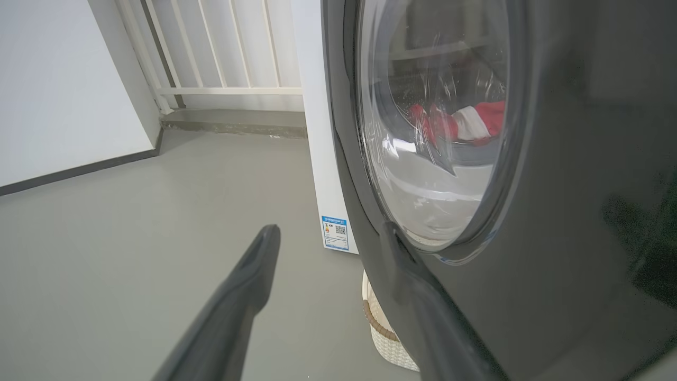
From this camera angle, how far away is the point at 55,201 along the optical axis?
105.9 cm

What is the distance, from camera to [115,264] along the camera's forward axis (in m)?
0.72

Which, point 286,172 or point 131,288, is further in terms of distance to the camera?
point 286,172

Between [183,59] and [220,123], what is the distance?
363 mm

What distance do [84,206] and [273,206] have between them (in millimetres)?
799

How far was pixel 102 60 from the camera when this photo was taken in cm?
110.3

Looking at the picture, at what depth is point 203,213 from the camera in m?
0.89

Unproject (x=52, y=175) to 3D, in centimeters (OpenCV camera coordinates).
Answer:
(-137.8, -4.5, 118.3)

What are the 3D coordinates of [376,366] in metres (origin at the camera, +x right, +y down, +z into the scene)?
(0.074, 0.334, 0.467)

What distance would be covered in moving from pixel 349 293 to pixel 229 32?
1.22 m

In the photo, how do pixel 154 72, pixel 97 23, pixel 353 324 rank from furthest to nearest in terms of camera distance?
1. pixel 154 72
2. pixel 97 23
3. pixel 353 324

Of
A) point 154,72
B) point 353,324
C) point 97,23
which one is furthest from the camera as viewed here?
point 154,72

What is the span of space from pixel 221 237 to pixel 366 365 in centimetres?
54.2

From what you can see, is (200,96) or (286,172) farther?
(200,96)

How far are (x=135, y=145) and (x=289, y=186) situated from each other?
0.90 m

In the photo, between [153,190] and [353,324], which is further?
[153,190]

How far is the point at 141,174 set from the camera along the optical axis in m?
1.20

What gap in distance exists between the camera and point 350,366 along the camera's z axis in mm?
470

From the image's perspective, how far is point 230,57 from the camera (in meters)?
1.24

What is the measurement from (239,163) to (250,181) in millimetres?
198

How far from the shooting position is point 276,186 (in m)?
1.01

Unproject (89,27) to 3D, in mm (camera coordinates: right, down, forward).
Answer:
(-1060, -676, 1038)

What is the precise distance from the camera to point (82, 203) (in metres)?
1.02
